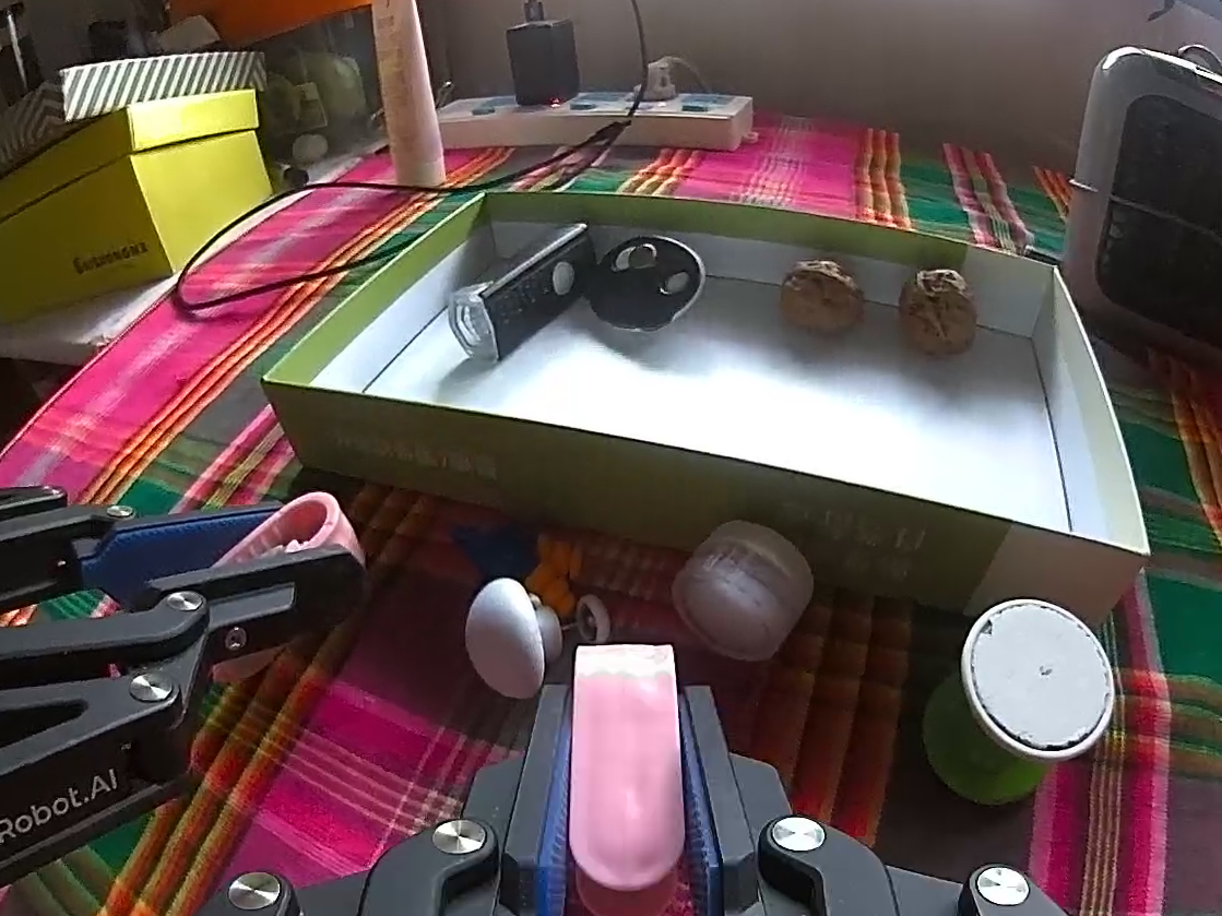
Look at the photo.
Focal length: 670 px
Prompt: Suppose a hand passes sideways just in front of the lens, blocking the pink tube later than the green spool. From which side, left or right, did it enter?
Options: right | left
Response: right

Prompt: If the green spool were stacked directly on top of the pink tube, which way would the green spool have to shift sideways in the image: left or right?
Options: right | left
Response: left

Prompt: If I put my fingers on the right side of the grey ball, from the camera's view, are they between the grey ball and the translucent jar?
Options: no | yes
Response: yes

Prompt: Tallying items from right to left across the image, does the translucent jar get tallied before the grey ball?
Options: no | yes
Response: yes

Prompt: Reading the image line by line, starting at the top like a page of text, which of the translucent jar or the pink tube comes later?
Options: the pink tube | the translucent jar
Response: the pink tube

